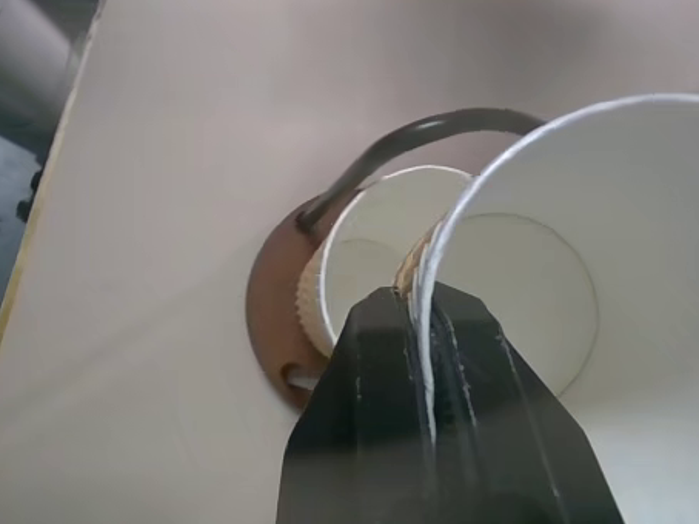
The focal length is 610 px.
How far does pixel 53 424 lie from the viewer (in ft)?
0.812

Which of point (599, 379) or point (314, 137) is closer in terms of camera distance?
point (599, 379)

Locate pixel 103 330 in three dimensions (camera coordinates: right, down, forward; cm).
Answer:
(-10.4, 2.9, 25.6)

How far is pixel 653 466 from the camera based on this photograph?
12.0cm

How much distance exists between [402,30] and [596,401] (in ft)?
0.748

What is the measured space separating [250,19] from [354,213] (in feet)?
0.392

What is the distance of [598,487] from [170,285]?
22.9 cm

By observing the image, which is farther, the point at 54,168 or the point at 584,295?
the point at 54,168

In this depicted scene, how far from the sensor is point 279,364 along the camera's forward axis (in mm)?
269

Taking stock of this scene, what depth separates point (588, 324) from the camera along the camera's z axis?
14.9 centimetres

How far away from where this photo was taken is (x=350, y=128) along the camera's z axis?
0.295 metres

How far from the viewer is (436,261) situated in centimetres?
8.1

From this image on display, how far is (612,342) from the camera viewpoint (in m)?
0.144

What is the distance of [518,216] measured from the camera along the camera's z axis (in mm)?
142

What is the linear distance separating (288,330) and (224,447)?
5.7cm

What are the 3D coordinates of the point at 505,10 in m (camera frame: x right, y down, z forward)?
(0.085, -0.137, 0.326)

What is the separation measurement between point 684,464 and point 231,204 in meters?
0.209

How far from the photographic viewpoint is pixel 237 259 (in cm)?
27.3

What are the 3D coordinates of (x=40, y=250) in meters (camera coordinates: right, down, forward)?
(-0.130, -0.005, 0.254)

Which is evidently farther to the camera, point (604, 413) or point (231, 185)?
point (231, 185)
